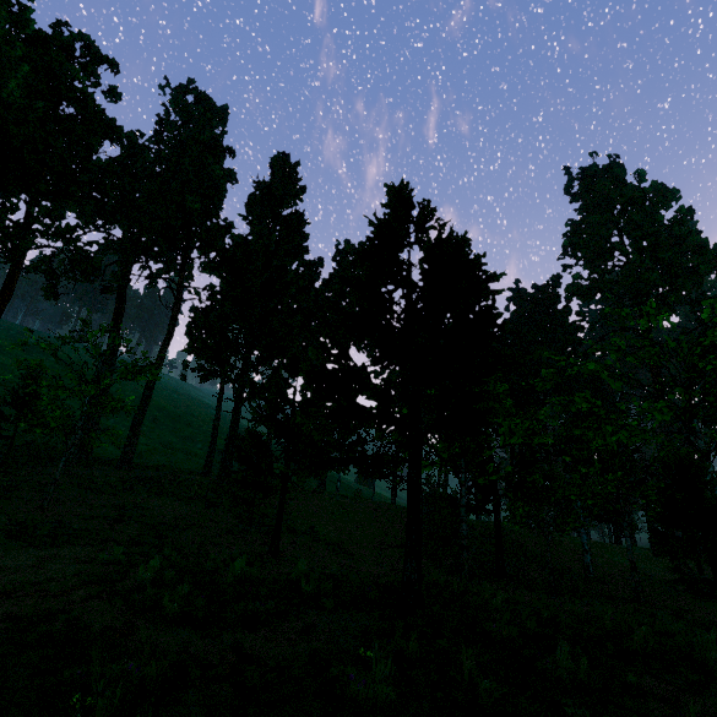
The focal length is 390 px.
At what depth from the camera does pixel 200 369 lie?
36755mm

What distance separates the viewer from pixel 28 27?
18.4 meters

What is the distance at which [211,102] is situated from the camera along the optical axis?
45.9 meters

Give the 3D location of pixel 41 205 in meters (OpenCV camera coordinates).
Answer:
(-16.68, -8.06, 20.69)

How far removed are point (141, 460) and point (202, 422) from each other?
2853 cm

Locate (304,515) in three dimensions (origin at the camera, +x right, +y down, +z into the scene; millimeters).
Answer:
(-3246, 9395, 23840)

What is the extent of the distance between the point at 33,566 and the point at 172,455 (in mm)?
33591

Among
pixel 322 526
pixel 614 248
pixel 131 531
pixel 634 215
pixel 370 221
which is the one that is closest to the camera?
pixel 370 221

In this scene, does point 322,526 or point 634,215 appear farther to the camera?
point 634,215

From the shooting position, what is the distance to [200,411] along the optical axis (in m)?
69.7

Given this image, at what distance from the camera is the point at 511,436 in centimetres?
1253

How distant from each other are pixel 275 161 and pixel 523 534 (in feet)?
141

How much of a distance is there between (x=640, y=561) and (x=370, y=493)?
138 ft

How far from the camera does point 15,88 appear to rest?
17.2 m

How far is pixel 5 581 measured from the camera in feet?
26.5

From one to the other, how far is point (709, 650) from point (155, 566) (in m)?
9.38

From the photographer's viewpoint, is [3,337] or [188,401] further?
[188,401]

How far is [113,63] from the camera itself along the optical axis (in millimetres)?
28552

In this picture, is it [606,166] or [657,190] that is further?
[606,166]

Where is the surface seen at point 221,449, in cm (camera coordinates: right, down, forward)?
(-1770, 1164, 5113)

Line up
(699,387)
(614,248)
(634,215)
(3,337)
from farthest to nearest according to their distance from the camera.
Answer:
(3,337), (614,248), (634,215), (699,387)

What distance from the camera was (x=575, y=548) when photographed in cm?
3501

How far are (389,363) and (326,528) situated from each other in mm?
17370
